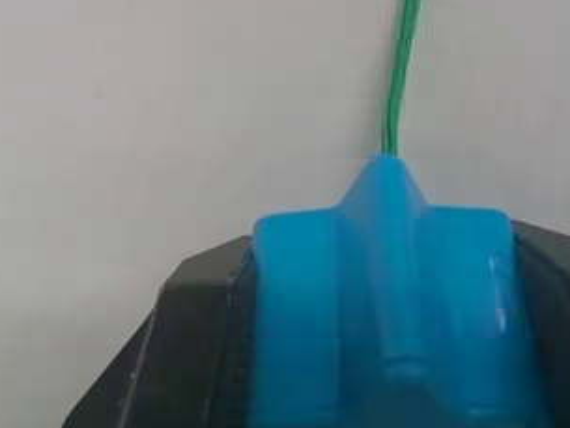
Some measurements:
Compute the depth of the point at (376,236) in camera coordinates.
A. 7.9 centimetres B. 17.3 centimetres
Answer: A.
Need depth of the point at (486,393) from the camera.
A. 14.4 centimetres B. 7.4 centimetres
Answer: B.
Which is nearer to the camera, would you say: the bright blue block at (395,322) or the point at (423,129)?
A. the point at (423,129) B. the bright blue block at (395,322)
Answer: B.
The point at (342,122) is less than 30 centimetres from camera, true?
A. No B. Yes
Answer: B.
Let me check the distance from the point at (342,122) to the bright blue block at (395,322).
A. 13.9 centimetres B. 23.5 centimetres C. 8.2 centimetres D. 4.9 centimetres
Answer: D.
